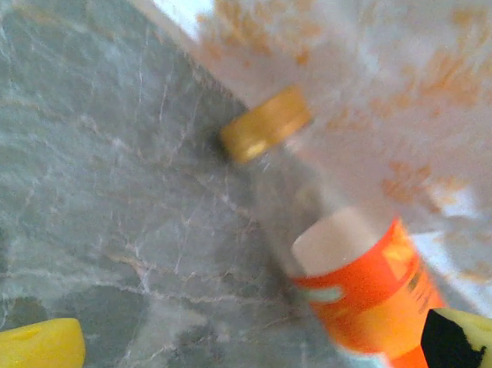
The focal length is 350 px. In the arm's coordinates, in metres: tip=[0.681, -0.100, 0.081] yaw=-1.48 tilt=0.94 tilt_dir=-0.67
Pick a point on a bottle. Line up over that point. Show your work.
Bottle: pixel (342, 246)
Spot straight below the gripper: (152, 307)
Error right in the picture: about 0.062 m
Error up in the picture: about 0.022 m
Picture right, in the arm's axes = (cos(yaw), sin(yaw)) = (cos(-1.48), sin(-1.48)) = (0.091, -0.996)
Picture up, in the arm's axes = (-sin(yaw), cos(yaw)) = (0.996, 0.091)
Move = error right * picture right + error up * picture up = 0.062 * (0.091, -0.996) + 0.022 * (0.996, 0.091) = (0.028, -0.060) m
Goal = tip + move = (0.681, -0.100) + (0.028, -0.060) = (0.709, -0.160) m
Length of the move = sqrt(0.028^2 + (-0.060)^2) = 0.066 m
Lined up to begin with (within 0.02 m)? 0.066 >= 0.02, so no
